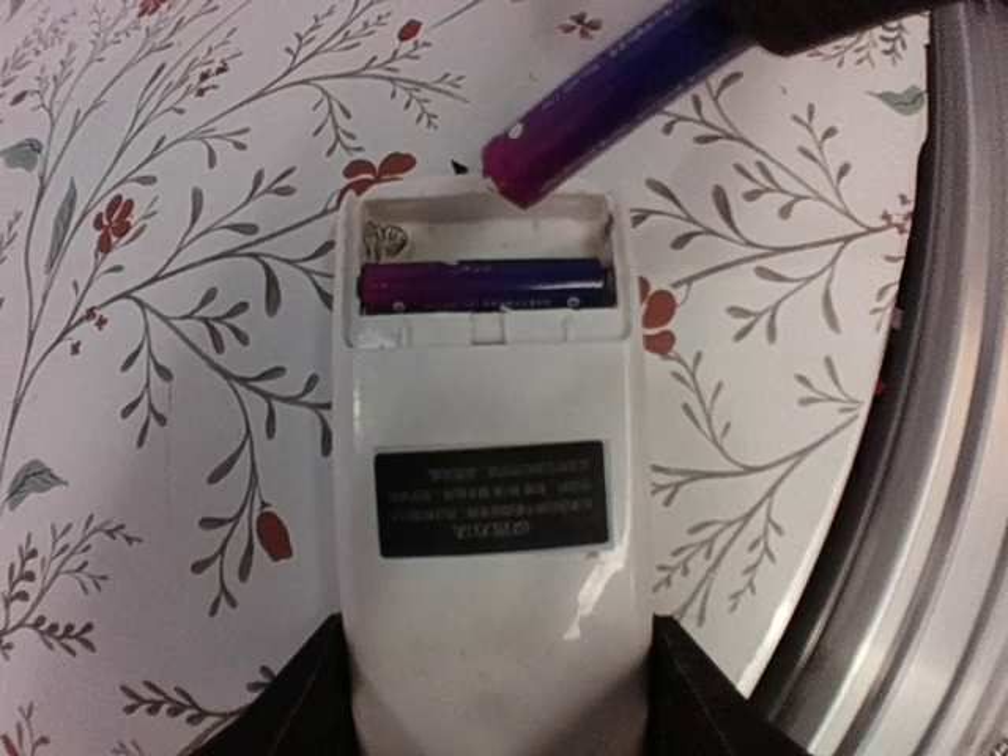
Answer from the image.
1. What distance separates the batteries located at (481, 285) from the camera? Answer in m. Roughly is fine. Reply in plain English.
The estimated depth of the batteries located at (481, 285) from the camera is 0.09 m.
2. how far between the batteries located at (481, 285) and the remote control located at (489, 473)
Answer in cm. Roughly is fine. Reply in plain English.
A string stretched from the batteries located at (481, 285) to the remote control located at (489, 473) would measure 3 cm.
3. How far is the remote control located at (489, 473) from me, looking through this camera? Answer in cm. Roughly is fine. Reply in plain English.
Relative to the camera, the remote control located at (489, 473) sits at a depth of 8 cm.
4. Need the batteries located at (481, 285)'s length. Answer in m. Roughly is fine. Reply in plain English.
Physically, the batteries located at (481, 285) is about 0.05 m in length.
